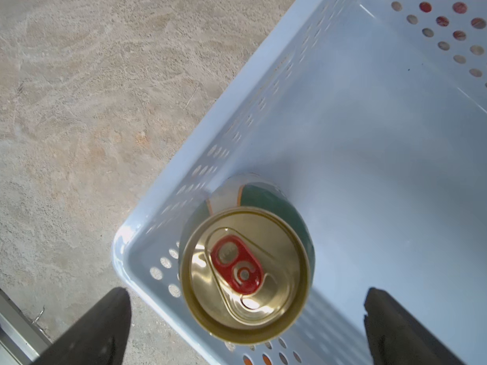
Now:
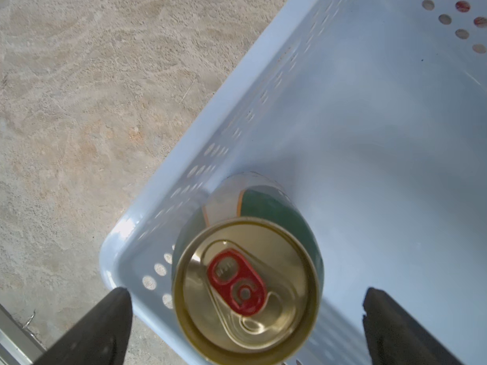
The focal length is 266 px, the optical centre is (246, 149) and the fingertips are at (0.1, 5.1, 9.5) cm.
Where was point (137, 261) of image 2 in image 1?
[145, 254]
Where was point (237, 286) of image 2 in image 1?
[237, 268]
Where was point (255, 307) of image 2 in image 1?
[253, 287]
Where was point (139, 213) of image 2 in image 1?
[148, 208]
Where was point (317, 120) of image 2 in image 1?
[312, 125]
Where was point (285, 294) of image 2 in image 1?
[280, 276]
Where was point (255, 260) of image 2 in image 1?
[253, 245]
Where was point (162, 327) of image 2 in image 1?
[169, 312]
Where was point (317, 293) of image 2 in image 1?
[308, 275]
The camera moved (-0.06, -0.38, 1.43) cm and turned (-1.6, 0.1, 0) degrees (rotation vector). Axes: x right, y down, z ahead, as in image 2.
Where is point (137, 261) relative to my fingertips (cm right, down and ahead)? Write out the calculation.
Match in image 1: (145, 254)
Lens distortion: small
Corrected for the turn = (145, 254) rotated by (1.6, -0.1, 0) degrees = (146, 246)
Parallax in y = 246 - 261 = -15 px
Pixels from centre = 246 - 149 = 97 px
Depth = (focal length * move down - pixels from centre * move ahead) / parallax = (266 * (-0.38) - 97 * 1.43) / (-15) = (-101.08 - 138.71) / (-15) = -239.79 / (-15) = 16.0 cm
Right of the camera: about -6.5 cm
Down from the camera: about 6.2 cm
From the fingertips = (right, down, depth) - fingertips = (-6.5, 6.2, 16.0) - (0.1, 5.1, 9.5) = (-6.6, 1.1, 6.5) cm
Between the fingers? no
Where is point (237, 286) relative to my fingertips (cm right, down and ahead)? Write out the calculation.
Match in image 1: (237, 268)
Lens distortion: small
Corrected for the turn = (237, 268) rotated by (1.6, -0.1, 0) degrees = (237, 259)
Parallax in y = 259 - 286 = -27 px
Pixels from centre = 259 - 149 = 110 px
Depth = (focal length * move down - pixels from centre * move ahead) / parallax = (266 * (-0.38) - 110 * 1.43) / (-27) = (-101.08 - 157.3) / (-27) = -258.38 / (-27) = 9.6 cm
Right of the camera: about -0.3 cm
Down from the camera: about 4.6 cm
From the fingertips = (right, down, depth) - fingertips = (-0.3, 4.6, 9.6) - (0.1, 5.1, 9.5) = (-0.4, -0.5, 0.1) cm
Between the fingers? yes
